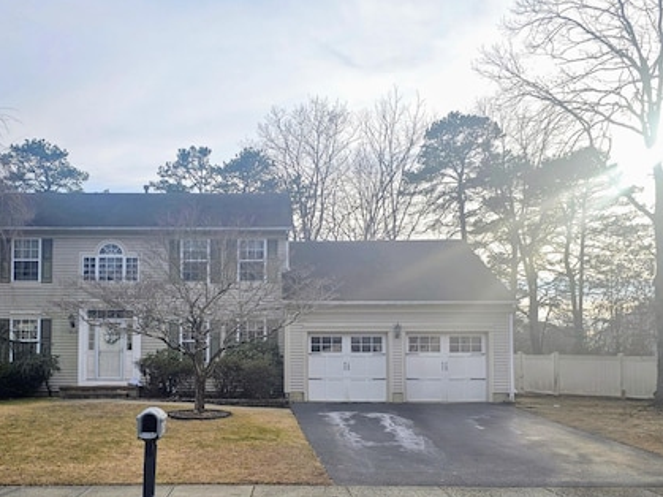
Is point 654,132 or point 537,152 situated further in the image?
point 537,152

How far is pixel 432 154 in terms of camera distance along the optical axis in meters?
32.0

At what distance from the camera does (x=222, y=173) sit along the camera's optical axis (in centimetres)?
3705

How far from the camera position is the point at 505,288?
20.0m

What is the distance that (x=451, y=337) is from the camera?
19.3 metres

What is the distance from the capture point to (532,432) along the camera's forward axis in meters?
13.9

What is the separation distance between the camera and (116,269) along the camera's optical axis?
786 inches

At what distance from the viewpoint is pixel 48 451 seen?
10.2 meters

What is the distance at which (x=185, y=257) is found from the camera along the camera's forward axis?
1877 cm

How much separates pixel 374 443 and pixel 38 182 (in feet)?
109

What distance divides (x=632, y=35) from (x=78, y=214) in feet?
56.4

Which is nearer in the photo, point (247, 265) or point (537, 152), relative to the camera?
point (247, 265)

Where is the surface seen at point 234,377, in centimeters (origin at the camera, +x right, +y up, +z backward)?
(-270, -359, -1810)

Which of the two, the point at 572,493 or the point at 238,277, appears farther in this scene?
the point at 238,277

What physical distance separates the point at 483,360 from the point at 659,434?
18.6ft

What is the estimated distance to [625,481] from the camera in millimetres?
9579

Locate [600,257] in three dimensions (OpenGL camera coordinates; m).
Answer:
(11.62, -0.39, -30.05)

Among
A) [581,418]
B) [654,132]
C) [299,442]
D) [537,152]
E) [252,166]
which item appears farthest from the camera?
[252,166]

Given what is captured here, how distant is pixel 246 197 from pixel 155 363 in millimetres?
7284

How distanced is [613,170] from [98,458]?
60.5ft

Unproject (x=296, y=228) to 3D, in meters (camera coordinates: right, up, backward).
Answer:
(-1.86, 1.03, -34.45)

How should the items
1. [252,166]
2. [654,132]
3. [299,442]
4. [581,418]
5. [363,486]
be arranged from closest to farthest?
[363,486] < [299,442] < [581,418] < [654,132] < [252,166]

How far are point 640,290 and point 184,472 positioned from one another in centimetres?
2727
